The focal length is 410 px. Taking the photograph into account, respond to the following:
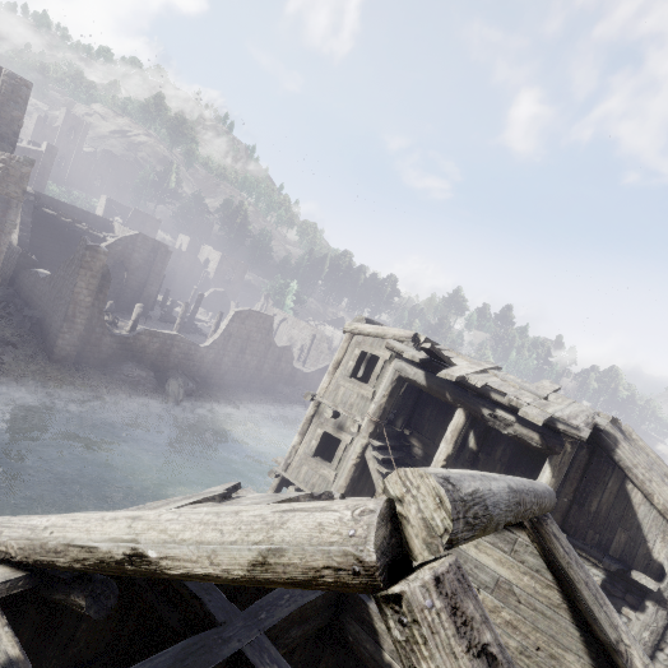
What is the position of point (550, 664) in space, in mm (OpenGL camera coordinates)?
(2725, -4221, -5285)

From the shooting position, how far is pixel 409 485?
7.12 ft

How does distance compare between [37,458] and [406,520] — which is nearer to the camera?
[406,520]

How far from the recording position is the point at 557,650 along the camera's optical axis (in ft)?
17.4

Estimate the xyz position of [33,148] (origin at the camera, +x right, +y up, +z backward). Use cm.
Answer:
(-3535, 2168, -4605)

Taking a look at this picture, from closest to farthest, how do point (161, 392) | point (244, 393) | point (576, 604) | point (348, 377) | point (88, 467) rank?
point (576, 604) → point (348, 377) → point (88, 467) → point (161, 392) → point (244, 393)

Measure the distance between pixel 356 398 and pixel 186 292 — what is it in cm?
5490

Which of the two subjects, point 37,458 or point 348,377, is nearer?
point 348,377

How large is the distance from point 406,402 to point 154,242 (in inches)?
1185

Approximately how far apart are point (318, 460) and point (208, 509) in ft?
35.2

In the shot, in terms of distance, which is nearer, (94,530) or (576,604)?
(94,530)

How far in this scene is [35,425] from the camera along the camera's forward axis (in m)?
17.6

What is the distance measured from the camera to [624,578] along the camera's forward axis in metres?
9.87

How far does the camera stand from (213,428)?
2641cm

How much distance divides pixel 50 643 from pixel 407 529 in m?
6.66

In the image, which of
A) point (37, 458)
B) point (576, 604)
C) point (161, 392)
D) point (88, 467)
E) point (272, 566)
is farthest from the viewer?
point (161, 392)

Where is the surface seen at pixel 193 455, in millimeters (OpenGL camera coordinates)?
(-7879, -6803, -21950)

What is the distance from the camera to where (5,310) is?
2427 cm

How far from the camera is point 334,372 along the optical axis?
13.3m

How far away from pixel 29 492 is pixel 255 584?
16.2 metres

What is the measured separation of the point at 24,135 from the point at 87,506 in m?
87.7

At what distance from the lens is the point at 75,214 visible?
38.2 metres

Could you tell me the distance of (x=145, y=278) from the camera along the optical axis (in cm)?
3548
